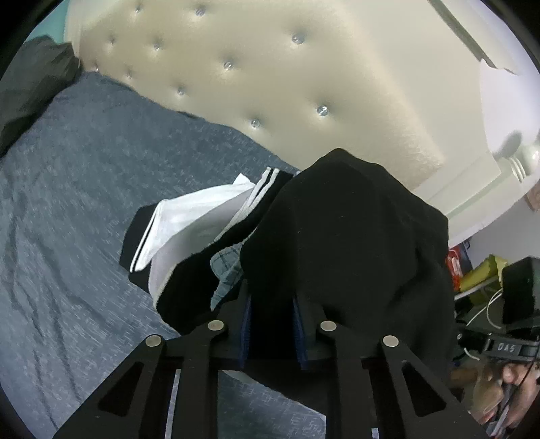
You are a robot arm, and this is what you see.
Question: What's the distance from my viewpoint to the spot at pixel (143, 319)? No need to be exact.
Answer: 22cm.

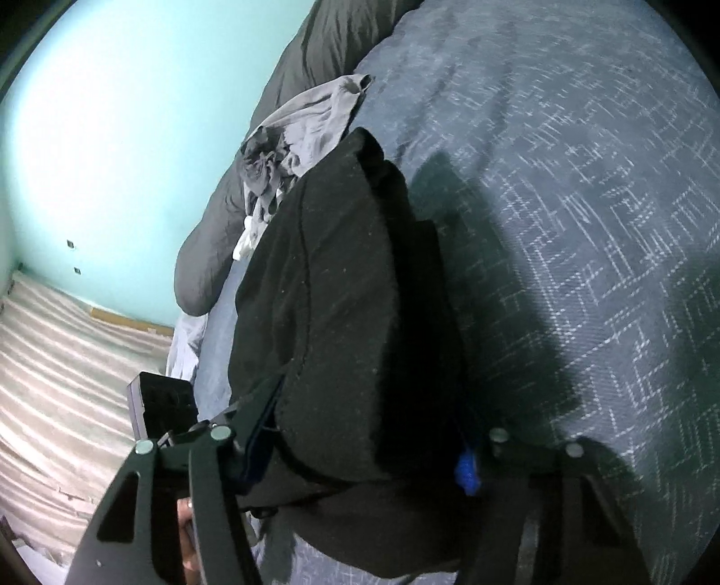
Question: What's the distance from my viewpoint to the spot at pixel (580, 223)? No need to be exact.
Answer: 8cm.

